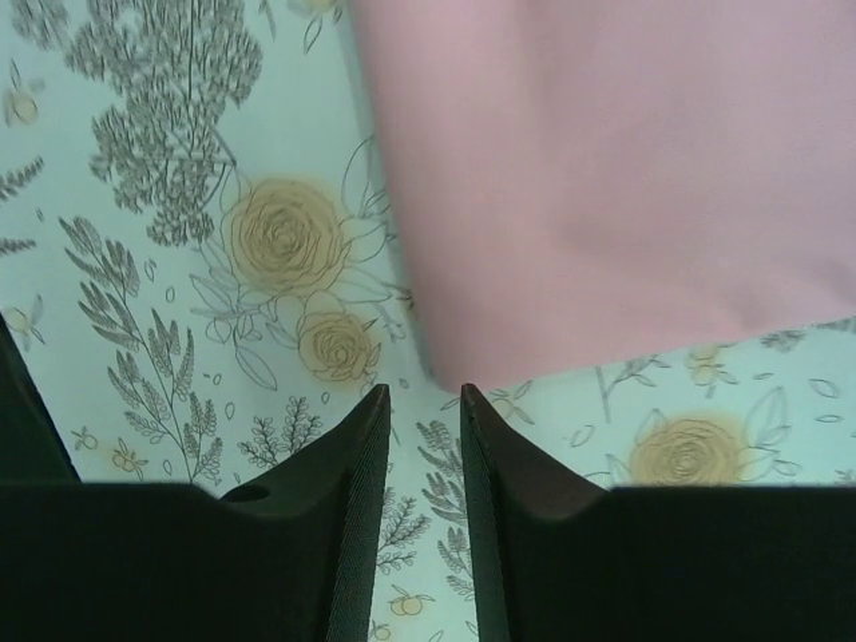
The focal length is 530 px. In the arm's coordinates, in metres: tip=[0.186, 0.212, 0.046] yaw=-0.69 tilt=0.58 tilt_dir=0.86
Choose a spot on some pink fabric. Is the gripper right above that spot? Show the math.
Pink fabric: pixel (622, 174)
Going straight down, the gripper lands at: (423, 346)
Offset right in the image ~ 0.065 m
Offset up in the image ~ 0.059 m
Image right, in the arm's axes = (cos(yaw), sin(yaw)) = (cos(-0.69), sin(-0.69)) = (0.771, -0.637)
Image up, in the arm's axes = (-sin(yaw), cos(yaw)) = (0.637, 0.771)
Move = offset right * image right + offset up * image up = 0.065 * (0.771, -0.637) + 0.059 * (0.637, 0.771) = (0.088, 0.004) m
Goal = tip + move = (0.186, 0.212) + (0.088, 0.004) = (0.274, 0.216) m
Length of the move = sqrt(0.088**2 + 0.004**2) = 0.088 m
Lined up (within 0.02 m)? 0.088 >= 0.02, so no
